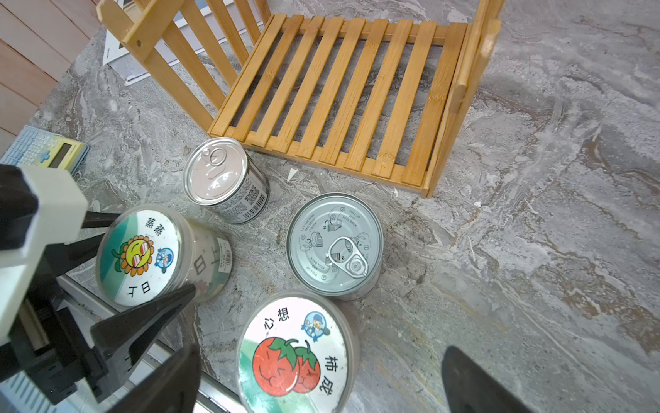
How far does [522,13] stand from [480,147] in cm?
19.1

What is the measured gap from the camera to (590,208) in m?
0.250

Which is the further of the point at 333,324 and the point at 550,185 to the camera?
the point at 550,185

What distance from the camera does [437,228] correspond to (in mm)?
268

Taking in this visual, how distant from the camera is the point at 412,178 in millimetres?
268

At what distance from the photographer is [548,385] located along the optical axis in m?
0.211

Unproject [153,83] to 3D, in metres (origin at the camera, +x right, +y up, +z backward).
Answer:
(-0.305, 0.197, -0.438)

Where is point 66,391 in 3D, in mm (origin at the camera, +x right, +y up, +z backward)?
(-176, -115, -163)

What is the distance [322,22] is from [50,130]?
1.676ft

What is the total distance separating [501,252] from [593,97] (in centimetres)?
18.9

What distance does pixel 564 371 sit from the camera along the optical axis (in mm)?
212

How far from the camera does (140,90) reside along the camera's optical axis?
0.438 m

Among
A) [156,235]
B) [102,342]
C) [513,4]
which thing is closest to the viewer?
[102,342]

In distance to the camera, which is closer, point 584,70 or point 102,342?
point 102,342

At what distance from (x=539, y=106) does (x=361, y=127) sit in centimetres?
19.4

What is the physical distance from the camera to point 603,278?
0.752 feet

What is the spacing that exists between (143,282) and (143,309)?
2.9cm

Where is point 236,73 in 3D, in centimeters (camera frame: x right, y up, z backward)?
(-13.2, 17.3, -36.3)

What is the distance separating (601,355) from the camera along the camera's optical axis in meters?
0.212

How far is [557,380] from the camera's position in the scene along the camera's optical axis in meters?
0.211

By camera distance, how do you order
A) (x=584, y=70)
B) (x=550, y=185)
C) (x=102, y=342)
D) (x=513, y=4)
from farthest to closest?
1. (x=513, y=4)
2. (x=584, y=70)
3. (x=550, y=185)
4. (x=102, y=342)

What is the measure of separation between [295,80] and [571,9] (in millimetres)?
342

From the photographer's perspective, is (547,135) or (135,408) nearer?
(135,408)
